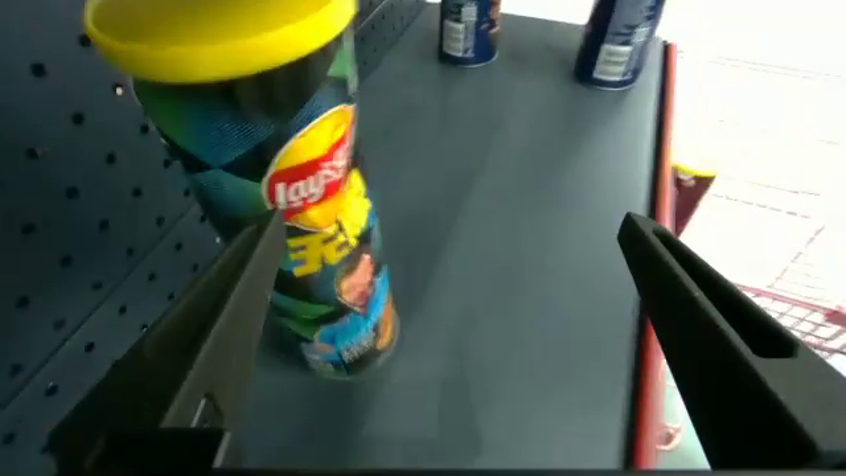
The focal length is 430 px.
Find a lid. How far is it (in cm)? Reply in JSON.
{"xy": [172, 40], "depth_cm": 10.2}
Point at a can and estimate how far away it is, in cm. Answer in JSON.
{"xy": [624, 20], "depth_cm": 38.2}
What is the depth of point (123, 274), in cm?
24.5
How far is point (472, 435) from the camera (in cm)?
23.1
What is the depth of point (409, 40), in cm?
49.0
